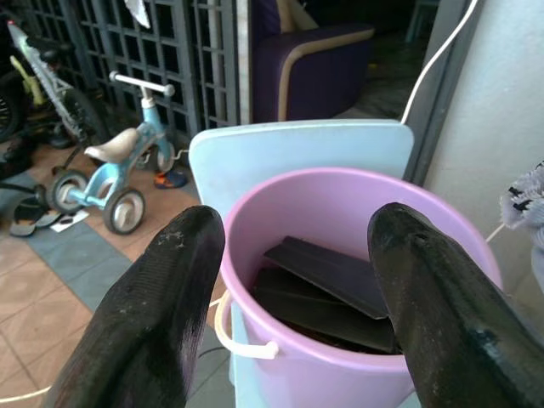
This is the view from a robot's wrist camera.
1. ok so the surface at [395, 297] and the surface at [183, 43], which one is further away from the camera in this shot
The surface at [183, 43].
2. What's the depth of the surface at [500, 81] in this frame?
78.2 cm.
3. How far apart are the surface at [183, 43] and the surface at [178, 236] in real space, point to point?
137.9 cm.
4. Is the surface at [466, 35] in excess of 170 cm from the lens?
No.
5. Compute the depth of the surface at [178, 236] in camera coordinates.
7.5 cm.
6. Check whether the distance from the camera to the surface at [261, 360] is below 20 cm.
No.
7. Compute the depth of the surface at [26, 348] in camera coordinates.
94.0 cm.
